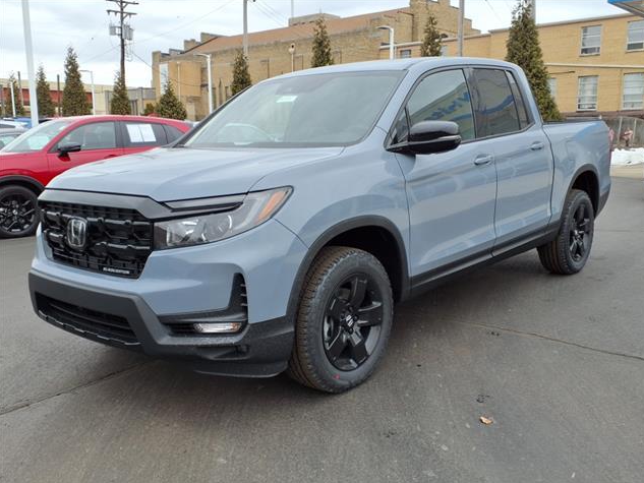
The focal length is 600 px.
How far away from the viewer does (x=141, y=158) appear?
3.58 meters

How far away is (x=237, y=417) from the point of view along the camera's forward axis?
10.3 ft

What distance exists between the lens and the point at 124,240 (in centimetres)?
283

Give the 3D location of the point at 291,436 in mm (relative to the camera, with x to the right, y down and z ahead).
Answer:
(-148, 948, 2933)

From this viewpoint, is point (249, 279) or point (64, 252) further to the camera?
point (64, 252)

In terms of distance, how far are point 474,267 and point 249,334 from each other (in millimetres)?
1985

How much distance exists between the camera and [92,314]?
297cm

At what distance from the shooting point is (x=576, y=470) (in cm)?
259

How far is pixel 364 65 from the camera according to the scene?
4.12 metres

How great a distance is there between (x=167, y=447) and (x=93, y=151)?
23.6 ft

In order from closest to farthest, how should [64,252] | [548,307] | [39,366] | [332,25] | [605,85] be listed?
[64,252]
[39,366]
[548,307]
[605,85]
[332,25]

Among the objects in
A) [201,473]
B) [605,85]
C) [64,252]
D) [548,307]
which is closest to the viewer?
[201,473]

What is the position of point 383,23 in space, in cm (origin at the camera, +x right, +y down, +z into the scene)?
(525, -1872, 5191)

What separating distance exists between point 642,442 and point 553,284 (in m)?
2.70

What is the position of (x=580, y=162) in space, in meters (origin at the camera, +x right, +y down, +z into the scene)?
(2.27, -0.70, 5.30)

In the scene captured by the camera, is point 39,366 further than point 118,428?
Yes

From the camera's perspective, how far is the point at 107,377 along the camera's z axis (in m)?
3.70

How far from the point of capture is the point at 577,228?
5.54m

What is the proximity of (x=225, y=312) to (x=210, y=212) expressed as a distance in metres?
0.46

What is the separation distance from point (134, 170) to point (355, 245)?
128 centimetres

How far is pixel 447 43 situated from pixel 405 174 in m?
44.8

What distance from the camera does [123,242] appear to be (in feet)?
9.29

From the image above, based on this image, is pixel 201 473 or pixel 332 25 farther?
pixel 332 25
